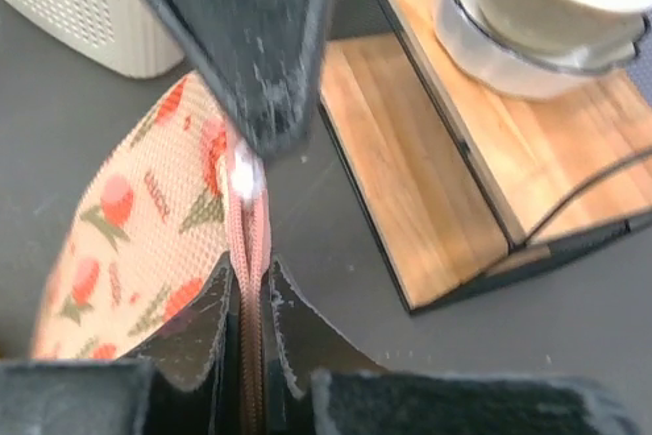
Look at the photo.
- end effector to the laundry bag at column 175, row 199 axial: 3 cm.
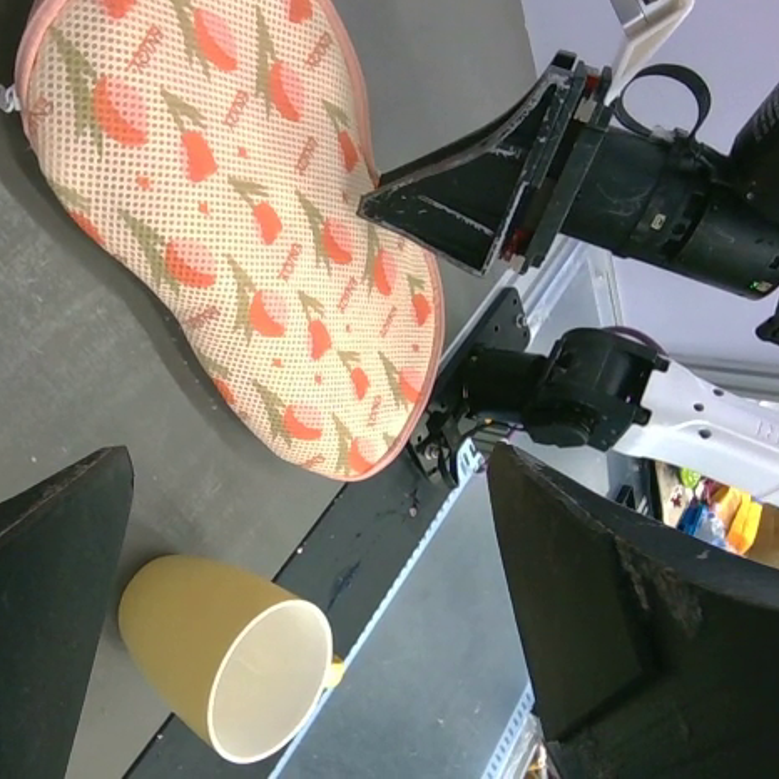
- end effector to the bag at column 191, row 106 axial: 21 cm.
